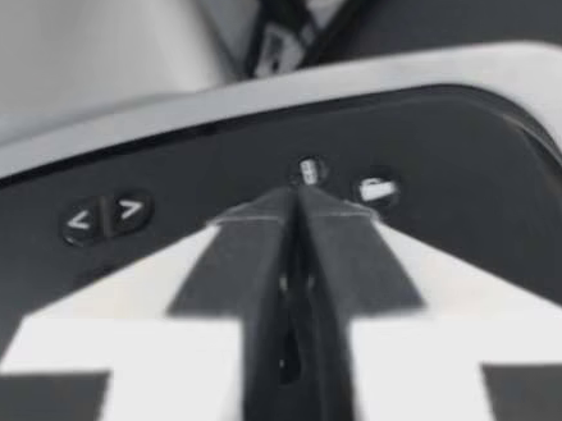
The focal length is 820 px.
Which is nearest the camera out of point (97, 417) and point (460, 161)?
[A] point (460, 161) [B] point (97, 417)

B

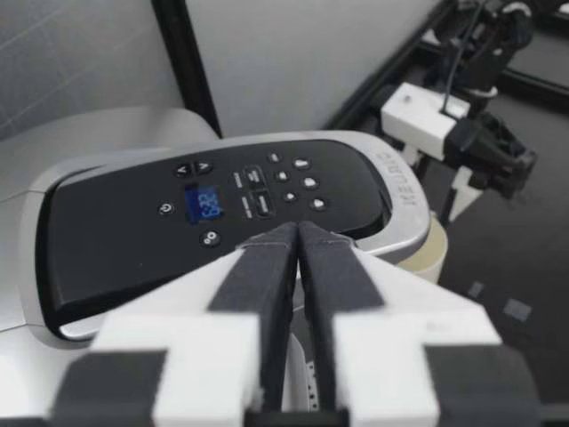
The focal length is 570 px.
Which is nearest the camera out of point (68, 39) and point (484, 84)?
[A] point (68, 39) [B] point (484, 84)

A

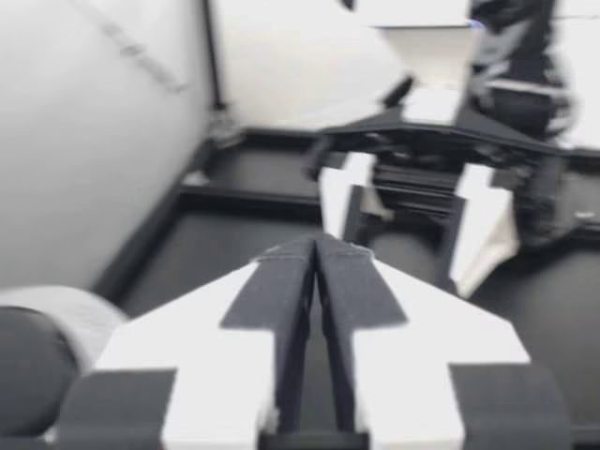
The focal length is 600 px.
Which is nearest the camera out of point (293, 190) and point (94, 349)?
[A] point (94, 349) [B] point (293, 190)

A

